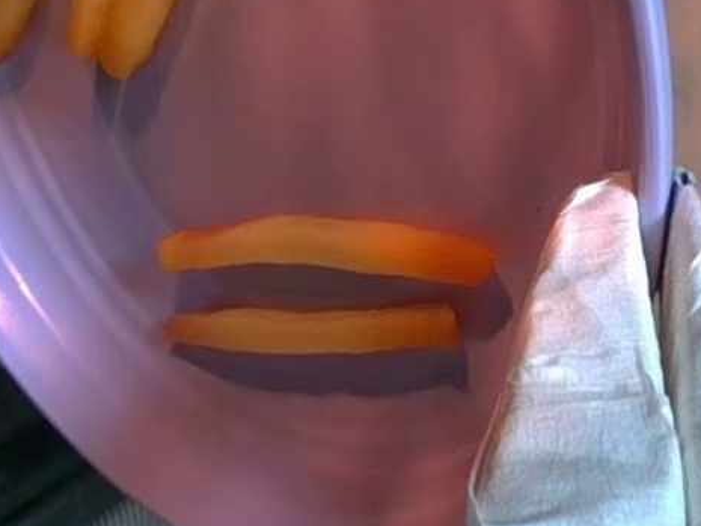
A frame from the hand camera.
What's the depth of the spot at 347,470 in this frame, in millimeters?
190 millimeters

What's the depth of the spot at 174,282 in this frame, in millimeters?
223 millimeters

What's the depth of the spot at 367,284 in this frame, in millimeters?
192 millimeters

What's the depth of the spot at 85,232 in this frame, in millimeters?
230 millimeters

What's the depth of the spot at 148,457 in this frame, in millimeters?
212 millimeters

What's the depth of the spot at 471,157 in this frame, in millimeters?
168 millimeters

